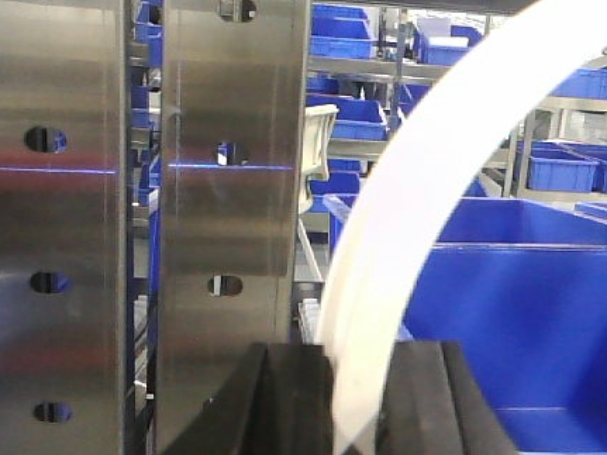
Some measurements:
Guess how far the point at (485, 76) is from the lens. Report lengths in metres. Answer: The depth is 0.103 m.
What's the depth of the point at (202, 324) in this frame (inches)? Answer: The point at (202, 324) sits about 10.5 in away.
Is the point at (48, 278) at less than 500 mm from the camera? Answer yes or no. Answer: Yes.
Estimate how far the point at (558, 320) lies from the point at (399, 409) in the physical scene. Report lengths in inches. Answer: About 24.4 in, straight-line.
